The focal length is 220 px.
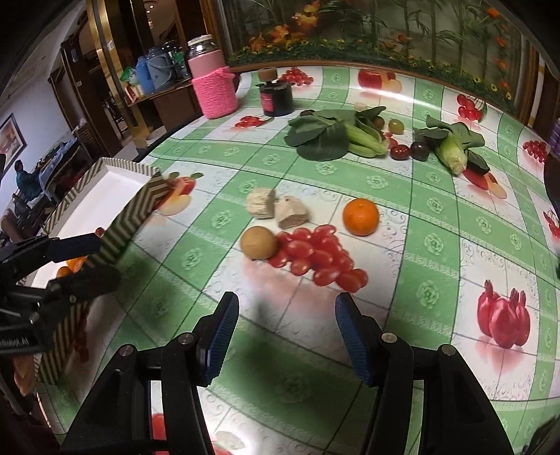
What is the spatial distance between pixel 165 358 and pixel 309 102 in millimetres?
455

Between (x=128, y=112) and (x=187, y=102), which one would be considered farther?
(x=128, y=112)

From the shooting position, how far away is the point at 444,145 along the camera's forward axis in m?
0.202

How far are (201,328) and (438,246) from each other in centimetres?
18.9

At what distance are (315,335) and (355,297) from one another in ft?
0.127

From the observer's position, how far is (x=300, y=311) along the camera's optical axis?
0.472ft

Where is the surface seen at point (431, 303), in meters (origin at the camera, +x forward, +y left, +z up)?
(0.130, -0.109, -0.047)

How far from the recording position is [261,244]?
0.514ft

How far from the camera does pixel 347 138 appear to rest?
0.722ft

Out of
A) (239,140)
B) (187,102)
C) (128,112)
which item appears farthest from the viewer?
(128,112)

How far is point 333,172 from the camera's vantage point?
8.79 inches

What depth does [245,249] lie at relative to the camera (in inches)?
6.36

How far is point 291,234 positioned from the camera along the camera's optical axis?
7.17 inches

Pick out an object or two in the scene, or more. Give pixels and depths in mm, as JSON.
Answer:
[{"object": "pink knit-covered jar", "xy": [214, 88], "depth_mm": 319}, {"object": "brown round fruit", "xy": [259, 242], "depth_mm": 157}, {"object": "dark jar", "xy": [277, 96], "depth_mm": 305}, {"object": "white striped-rim box", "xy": [137, 207], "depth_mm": 204}]

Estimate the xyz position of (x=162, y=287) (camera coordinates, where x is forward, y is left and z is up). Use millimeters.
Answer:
(167, 110, -42)

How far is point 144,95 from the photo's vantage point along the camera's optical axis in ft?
3.840

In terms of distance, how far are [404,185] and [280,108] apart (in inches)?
9.88

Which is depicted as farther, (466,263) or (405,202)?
(405,202)
